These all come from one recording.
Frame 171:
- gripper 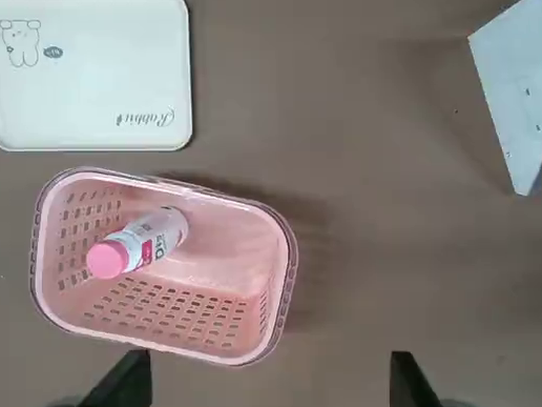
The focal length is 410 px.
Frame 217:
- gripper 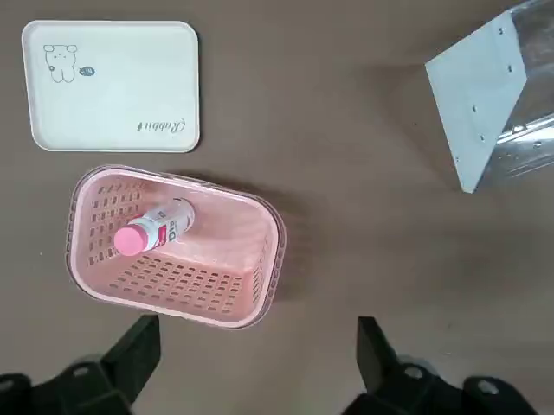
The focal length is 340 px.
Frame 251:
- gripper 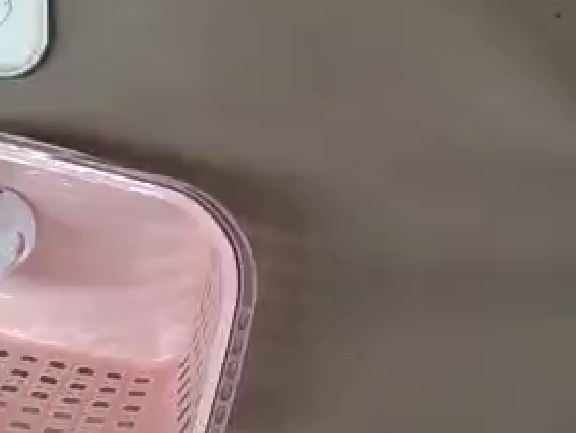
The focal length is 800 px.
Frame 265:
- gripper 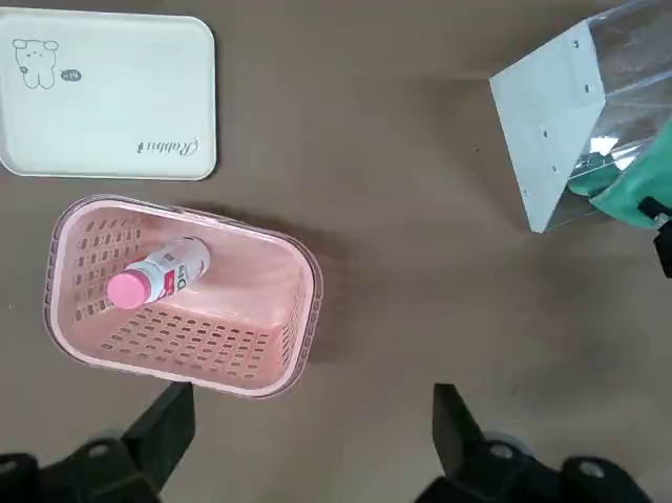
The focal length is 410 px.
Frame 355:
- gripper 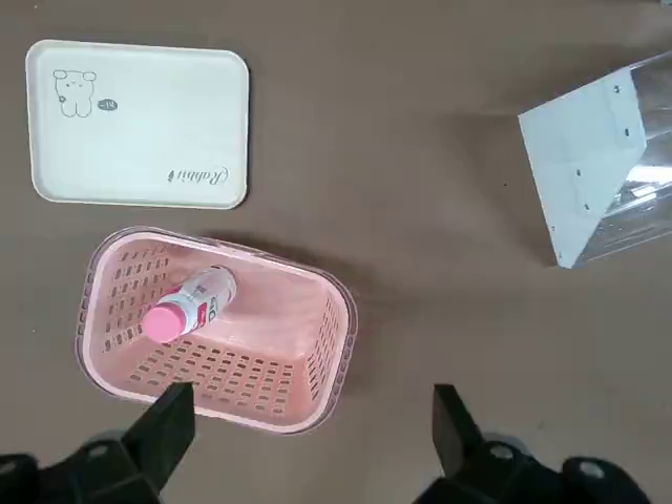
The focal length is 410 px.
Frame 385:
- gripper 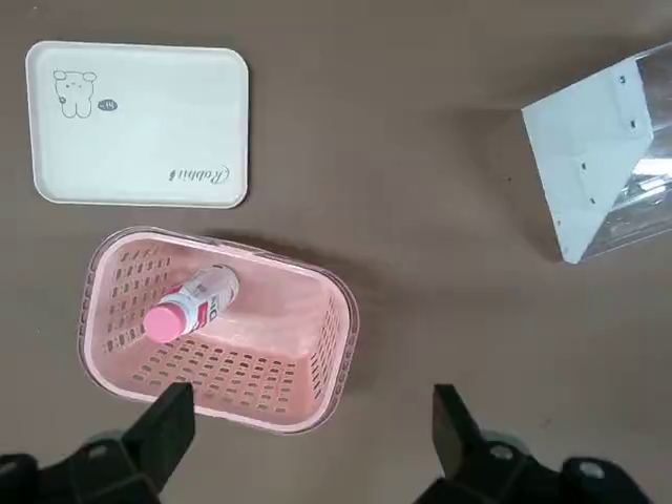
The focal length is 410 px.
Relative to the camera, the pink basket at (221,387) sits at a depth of 512 millimeters.
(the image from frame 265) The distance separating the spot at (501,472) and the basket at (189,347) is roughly 512 millimeters.
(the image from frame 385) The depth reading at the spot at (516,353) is 634 millimeters.
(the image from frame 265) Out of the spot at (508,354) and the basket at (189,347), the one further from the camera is the spot at (508,354).
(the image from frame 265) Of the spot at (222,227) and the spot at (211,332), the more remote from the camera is the spot at (211,332).
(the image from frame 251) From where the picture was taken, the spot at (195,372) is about 529 millimeters away.
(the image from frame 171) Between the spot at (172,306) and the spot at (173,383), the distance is 179 millimeters.
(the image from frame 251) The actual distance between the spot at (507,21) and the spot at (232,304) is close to 320 millimeters.
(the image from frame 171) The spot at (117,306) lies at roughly 546 millimeters from the camera.
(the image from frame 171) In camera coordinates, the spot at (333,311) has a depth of 630 millimeters.
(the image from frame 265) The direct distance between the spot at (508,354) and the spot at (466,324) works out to 90 millimeters.
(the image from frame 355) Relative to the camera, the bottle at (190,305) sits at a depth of 438 millimeters.
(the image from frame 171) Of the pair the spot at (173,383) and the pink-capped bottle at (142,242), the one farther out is the spot at (173,383).
